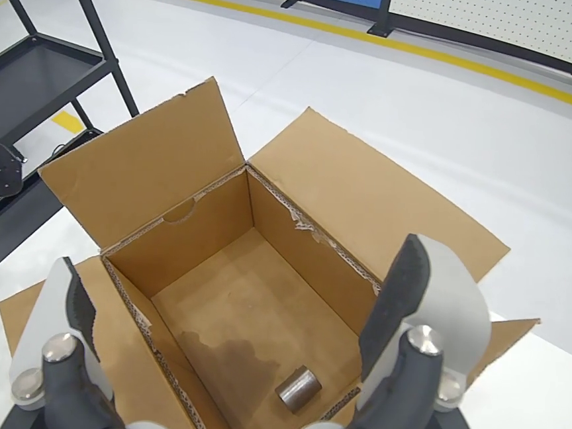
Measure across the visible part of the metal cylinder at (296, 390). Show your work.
True size ≈ 5.1 cm
Opposite edges: (283, 403), (314, 374)
Apparent size = √((314 - 283)² + (403 - 374)²) = 42 px
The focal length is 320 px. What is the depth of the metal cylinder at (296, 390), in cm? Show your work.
Depth = focal length × true size / apparent size = 320 × 5.1 / 42 = 38.9 cm
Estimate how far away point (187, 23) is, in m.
2.29
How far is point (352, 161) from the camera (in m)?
0.41
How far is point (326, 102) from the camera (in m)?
1.71
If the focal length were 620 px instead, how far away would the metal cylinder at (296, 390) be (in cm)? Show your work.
Depth = focal length × true size / apparent size = 620 × 5.1 / 42 = 75.3 cm
